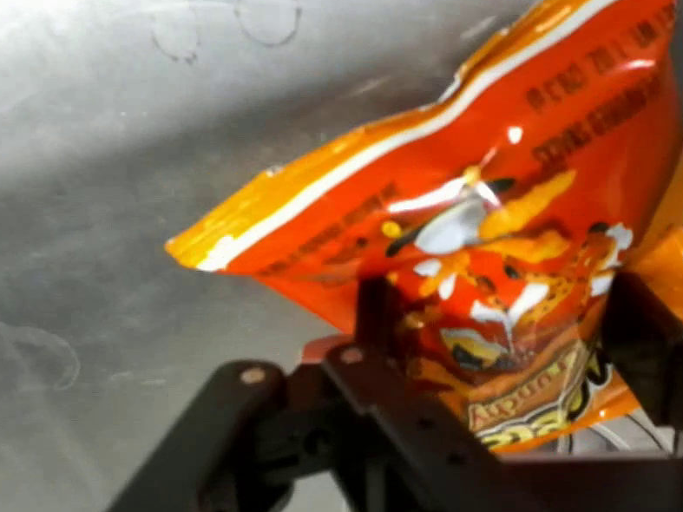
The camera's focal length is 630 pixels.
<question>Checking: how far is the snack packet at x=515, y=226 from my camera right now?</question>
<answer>4.9 in.</answer>
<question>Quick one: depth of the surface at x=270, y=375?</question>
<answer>4.6 in.</answer>
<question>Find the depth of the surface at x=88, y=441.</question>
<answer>8.6 in.</answer>
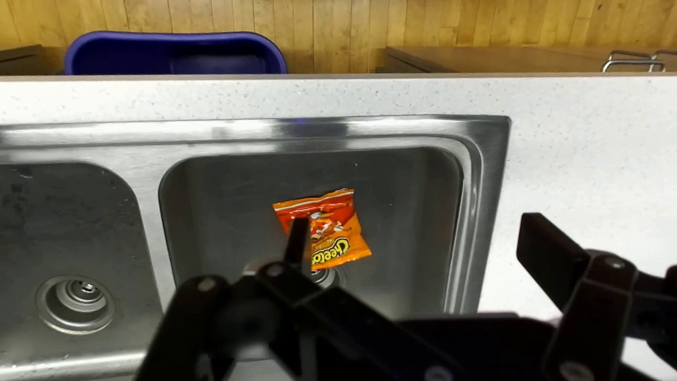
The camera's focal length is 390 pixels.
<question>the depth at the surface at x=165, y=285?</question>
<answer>18.8 in.</answer>
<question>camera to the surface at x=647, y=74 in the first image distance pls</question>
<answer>4.3 in.</answer>
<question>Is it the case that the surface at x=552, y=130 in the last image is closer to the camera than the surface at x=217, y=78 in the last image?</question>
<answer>No.</answer>
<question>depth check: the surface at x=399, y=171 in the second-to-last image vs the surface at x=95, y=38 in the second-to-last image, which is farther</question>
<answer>The surface at x=95, y=38 in the second-to-last image.</answer>
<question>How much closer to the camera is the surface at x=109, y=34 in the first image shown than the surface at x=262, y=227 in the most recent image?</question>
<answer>17.6 in.</answer>
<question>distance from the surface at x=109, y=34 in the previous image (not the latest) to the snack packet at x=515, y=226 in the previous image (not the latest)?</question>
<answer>4.2 in.</answer>
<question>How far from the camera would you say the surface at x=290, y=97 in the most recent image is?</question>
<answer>15.8 in.</answer>
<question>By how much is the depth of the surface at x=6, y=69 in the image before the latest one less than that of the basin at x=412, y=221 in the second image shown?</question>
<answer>18.4 in.</answer>
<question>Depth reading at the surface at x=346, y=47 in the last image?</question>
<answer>47.3 in.</answer>
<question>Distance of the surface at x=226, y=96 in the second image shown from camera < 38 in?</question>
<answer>Yes.</answer>
